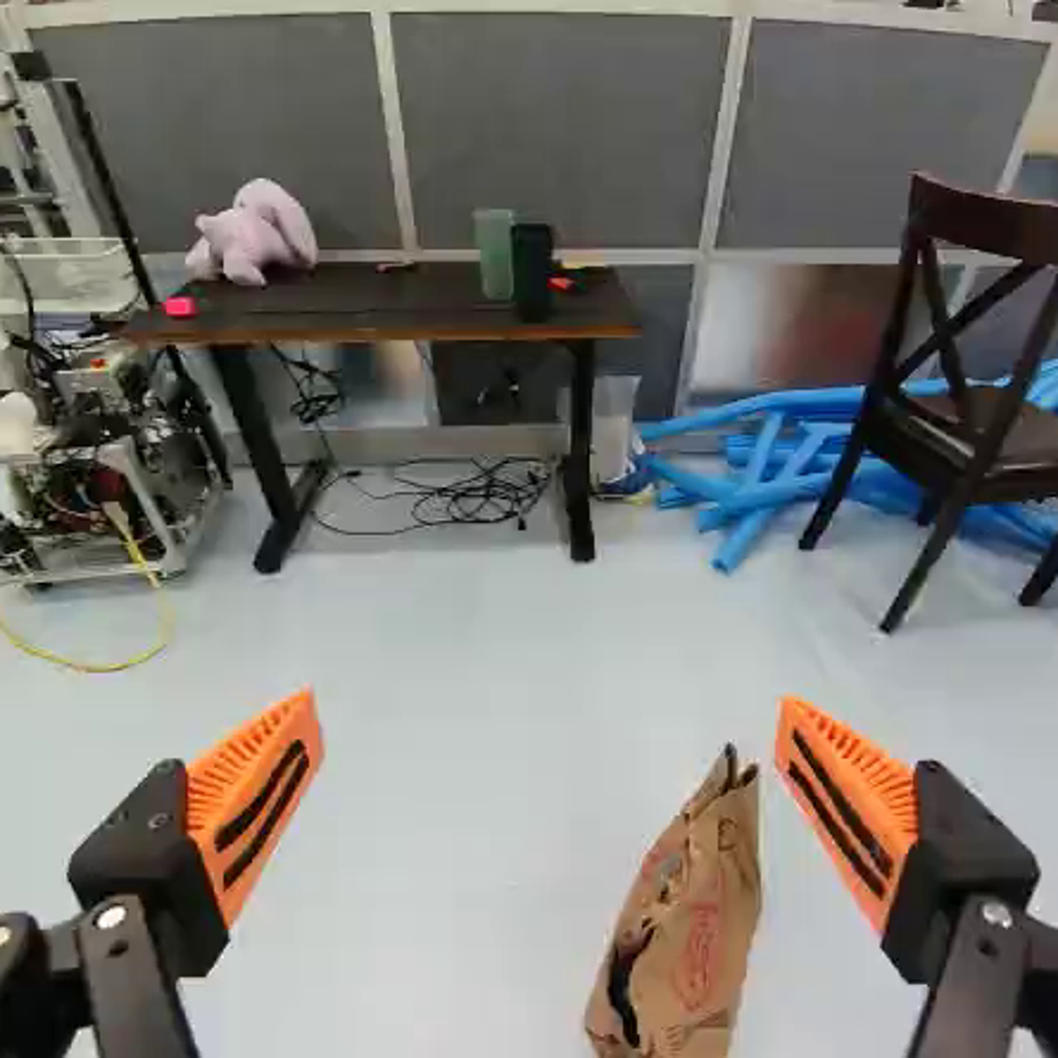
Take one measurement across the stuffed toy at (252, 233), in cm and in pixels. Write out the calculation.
True span ≈ 32.1 cm
Opposite edges: (185, 257), (306, 215)
Span in the image = sqrt((306 - 185)^2 + (257 - 215)^2) = 128 px
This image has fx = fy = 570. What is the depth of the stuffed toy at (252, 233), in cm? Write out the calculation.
Depth = focal length * true span / span in the image = 570 * 32.1 / 128 = 142.9 cm
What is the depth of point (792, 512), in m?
1.876
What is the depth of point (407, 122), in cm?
145.6
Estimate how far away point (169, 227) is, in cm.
159.1
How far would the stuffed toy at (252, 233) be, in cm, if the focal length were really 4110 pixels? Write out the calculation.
Depth = focal length * true span / span in the image = 4110 * 32.1 / 128 = 1030.7 cm
